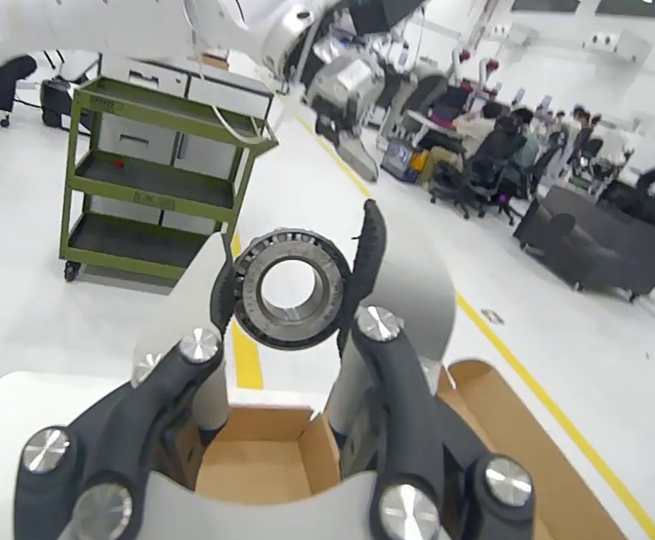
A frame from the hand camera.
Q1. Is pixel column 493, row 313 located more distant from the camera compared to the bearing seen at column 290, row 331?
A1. yes

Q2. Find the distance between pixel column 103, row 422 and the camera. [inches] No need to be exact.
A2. Close to 3 inches.

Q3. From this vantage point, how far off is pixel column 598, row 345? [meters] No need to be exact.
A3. The depth is 2.89 meters.

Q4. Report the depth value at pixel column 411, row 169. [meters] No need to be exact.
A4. Depth: 4.39 meters.

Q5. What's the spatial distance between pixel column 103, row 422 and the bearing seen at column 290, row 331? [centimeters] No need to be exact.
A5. approx 6 centimeters

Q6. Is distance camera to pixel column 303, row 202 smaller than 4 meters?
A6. yes

